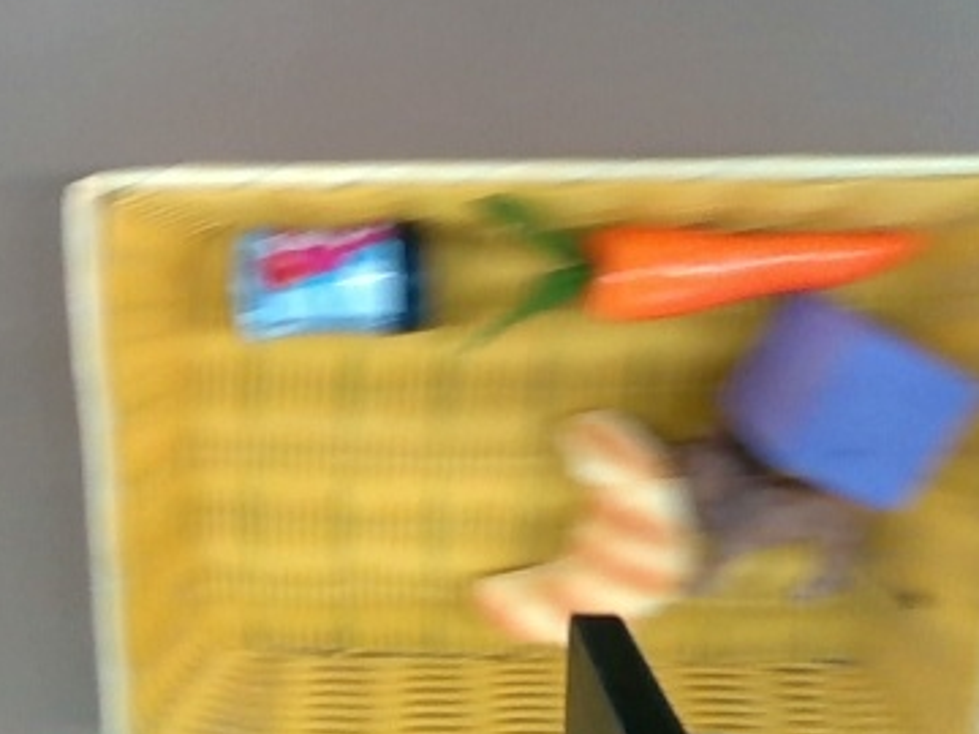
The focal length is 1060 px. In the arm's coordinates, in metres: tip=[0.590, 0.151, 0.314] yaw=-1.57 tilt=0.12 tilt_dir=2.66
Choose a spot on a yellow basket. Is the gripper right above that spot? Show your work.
Yellow basket: pixel (305, 496)
Spot straight below the gripper: (341, 259)
Offset right in the picture: about -0.019 m
Offset up in the picture: about -0.126 m
Picture right, in the arm's axes = (cos(yaw), sin(yaw)) = (cos(-1.57), sin(-1.57)) = (0.001, -1.000)
Picture up, in the arm's axes = (-sin(yaw), cos(yaw)) = (1.000, 0.001)
Move = offset right * picture right + offset up * picture up = -0.019 * (0.001, -1.000) + (-0.126) * (1.000, 0.001) = (-0.126, 0.019) m
Target = tip + move = (0.590, 0.151) + (-0.126, 0.019) = (0.464, 0.170) m
Length of the move = sqrt((-0.126)^2 + 0.019^2) = 0.127 m
Lined up (within 0.02 m)? 0.127 >= 0.02, so no
